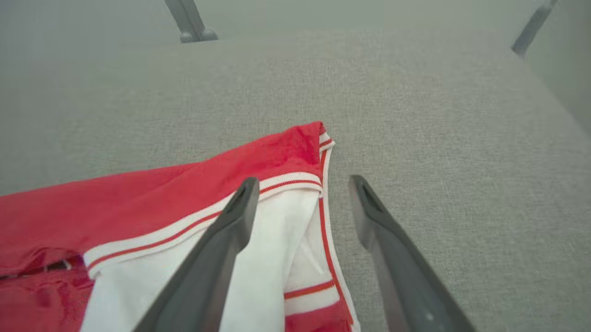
**Is the surface at <411, 137> more than 40 centimetres from where the picture was taken?**
no

**What distance is there between the surface at <327, 120> and the surface at <415, 195> in centimetres? Leave out the unit.**
10.4

**Estimate the extra distance from the camera to the surface at <62, 134> compared with the surface at <415, 195>. (in centimetres) Leave out the unit.**
7.1

**Looking at this photo, would you say the surface at <327, 120> is nearer to the camera than the surface at <325, 206>?**
no

**Give me the direct distance from the surface at <62, 134> to the surface at <57, 307>. (in centimetres) Leave out the unit.**
19.3

**Can you tell how far the surface at <513, 205> is from the camera in centimetres? Leave out the unit.**
17.1

**What depth would a depth sensor at the camera report for the surface at <57, 307> in centimetres? Leave out the unit.**
15.6

**How long would a straight line from the surface at <513, 205> to the surface at <325, 206> be in centimetres? Leave out the unit.**
14.7

